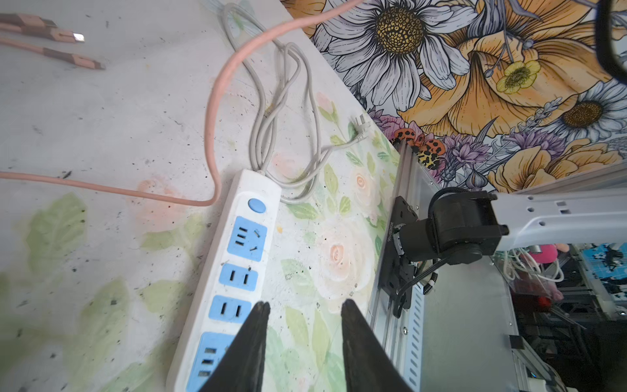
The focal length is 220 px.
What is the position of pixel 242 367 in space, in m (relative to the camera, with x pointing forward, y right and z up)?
(0.062, -0.018, -0.047)

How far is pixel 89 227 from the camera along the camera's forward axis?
0.17m

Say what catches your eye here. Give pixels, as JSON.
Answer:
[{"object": "pink cord", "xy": [210, 136]}]

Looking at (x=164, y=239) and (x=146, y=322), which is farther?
(x=164, y=239)

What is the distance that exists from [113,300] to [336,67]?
0.60m

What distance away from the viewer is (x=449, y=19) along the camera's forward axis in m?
0.44

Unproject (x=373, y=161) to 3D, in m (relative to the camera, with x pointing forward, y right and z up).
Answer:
(0.467, 0.144, 0.054)

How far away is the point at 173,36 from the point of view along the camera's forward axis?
0.27 meters

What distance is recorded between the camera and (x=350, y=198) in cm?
37.4

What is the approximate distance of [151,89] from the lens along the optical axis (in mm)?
234

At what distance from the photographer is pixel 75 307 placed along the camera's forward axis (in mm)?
150

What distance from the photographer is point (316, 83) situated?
17.31 inches

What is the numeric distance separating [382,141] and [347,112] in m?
0.12

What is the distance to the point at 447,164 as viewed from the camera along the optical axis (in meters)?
0.61

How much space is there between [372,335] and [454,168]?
26.26 inches

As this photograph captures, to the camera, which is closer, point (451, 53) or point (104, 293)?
point (104, 293)

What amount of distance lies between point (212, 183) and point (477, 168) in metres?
0.66
